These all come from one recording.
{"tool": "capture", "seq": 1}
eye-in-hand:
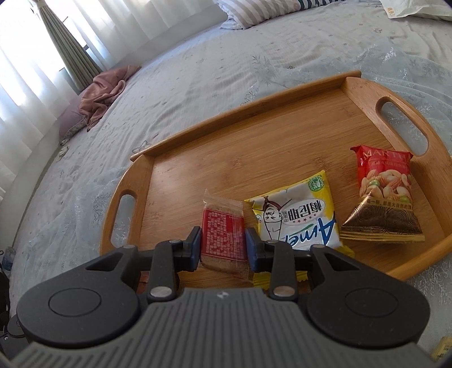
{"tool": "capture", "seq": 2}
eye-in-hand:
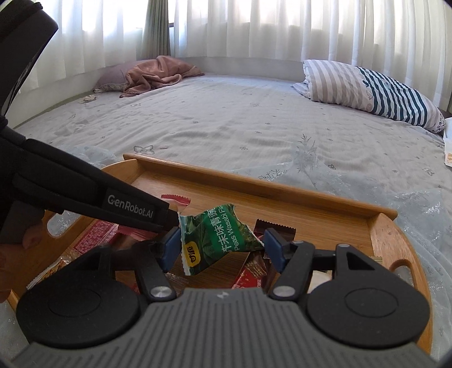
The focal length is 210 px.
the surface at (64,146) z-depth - 37.4 centimetres
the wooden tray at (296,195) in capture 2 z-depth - 22.6 centimetres
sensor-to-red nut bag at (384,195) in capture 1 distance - 10.9 centimetres
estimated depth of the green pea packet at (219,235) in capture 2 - 14.0 centimetres
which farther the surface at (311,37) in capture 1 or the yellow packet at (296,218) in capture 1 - the surface at (311,37) in capture 1
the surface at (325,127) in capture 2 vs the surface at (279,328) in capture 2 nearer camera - the surface at (279,328) in capture 2
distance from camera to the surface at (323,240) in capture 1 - 13.0 centimetres
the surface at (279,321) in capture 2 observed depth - 4.4 centimetres
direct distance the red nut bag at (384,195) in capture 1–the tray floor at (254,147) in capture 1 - 15.6 centimetres
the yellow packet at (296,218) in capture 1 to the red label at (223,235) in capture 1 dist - 5.7 centimetres
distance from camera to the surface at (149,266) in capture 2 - 7.2 centimetres
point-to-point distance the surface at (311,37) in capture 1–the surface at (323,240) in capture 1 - 54.1 centimetres
